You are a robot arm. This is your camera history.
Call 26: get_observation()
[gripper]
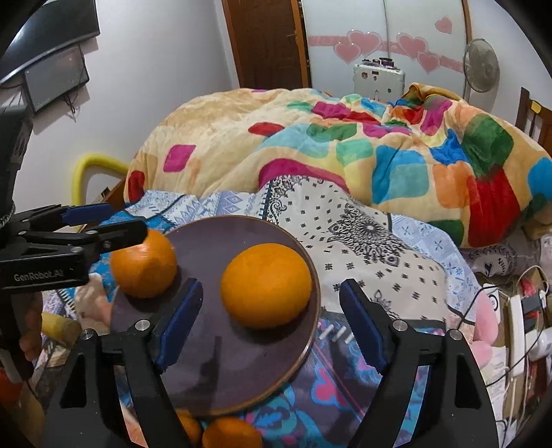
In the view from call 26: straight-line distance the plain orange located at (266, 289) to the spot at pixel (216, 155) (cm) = 38.7
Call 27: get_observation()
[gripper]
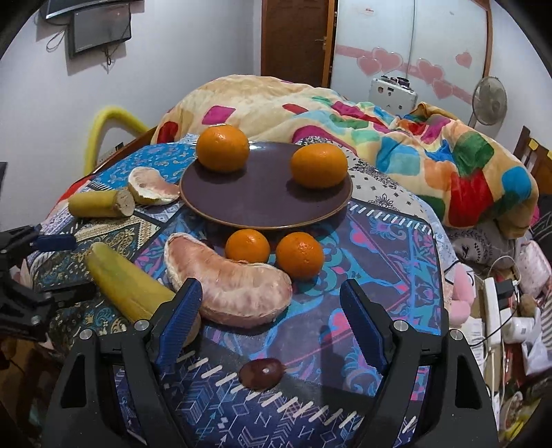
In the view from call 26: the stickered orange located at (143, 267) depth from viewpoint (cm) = 15.4
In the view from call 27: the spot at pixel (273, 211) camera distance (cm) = 20.7
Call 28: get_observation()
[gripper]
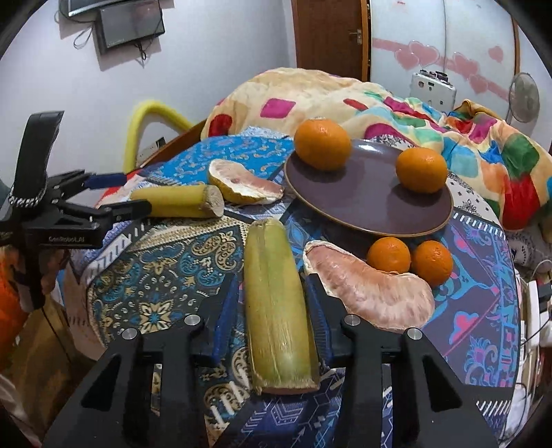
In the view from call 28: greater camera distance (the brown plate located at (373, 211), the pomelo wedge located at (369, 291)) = brown plate
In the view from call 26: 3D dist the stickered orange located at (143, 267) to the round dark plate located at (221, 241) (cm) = 8.7
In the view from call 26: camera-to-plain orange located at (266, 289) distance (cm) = 12.4
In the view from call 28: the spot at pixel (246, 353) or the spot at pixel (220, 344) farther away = spot at pixel (246, 353)
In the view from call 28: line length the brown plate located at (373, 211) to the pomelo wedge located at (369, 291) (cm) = 9.9
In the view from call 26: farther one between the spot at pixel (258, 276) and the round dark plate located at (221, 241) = round dark plate located at (221, 241)
